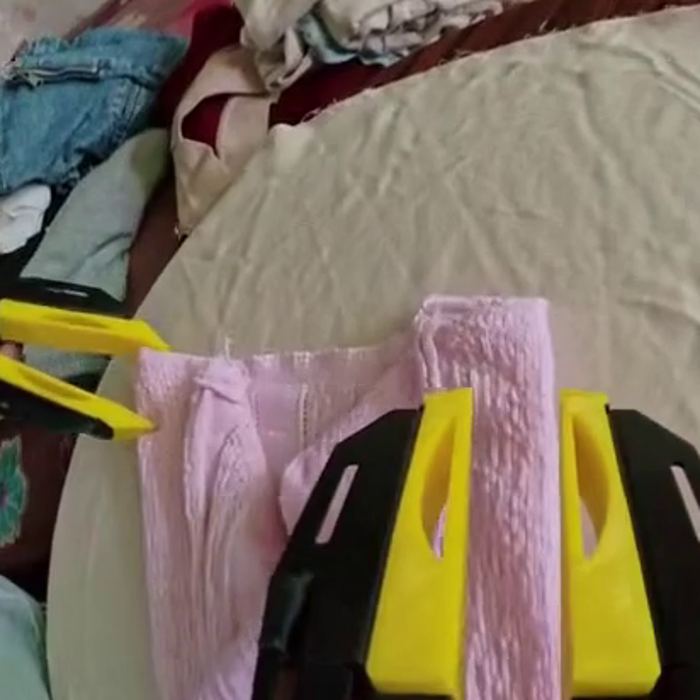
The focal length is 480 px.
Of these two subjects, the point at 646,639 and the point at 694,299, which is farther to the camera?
the point at 694,299

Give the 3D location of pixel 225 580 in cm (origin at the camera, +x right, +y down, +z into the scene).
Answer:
(-7.4, 11.9, 24.3)

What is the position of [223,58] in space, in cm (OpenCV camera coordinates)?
(-14.7, -29.4, 45.4)

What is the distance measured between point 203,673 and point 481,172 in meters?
0.314

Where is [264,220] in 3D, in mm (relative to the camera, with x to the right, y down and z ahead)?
(-58, -84, 314)

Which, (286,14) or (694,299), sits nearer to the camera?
(694,299)

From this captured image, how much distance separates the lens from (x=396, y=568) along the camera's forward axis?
0.239 feet

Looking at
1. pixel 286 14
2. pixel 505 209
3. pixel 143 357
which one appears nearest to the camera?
pixel 505 209

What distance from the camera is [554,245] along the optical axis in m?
0.209

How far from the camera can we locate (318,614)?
0.224 ft

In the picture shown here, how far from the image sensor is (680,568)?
57 millimetres

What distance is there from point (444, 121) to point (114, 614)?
1.254 feet

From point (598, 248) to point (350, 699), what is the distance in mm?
206

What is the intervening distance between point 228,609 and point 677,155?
332mm

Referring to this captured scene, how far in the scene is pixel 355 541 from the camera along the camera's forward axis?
0.261 feet

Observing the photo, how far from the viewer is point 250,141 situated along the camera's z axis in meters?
0.439

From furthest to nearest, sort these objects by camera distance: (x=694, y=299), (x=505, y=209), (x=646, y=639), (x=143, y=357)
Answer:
(x=143, y=357) → (x=505, y=209) → (x=694, y=299) → (x=646, y=639)

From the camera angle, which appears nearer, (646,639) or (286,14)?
(646,639)

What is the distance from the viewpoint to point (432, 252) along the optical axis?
0.790 feet

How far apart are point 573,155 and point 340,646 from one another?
24.3 centimetres

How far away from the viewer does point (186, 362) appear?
28.7 centimetres

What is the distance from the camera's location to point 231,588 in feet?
0.783

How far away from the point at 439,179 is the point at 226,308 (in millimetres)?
149
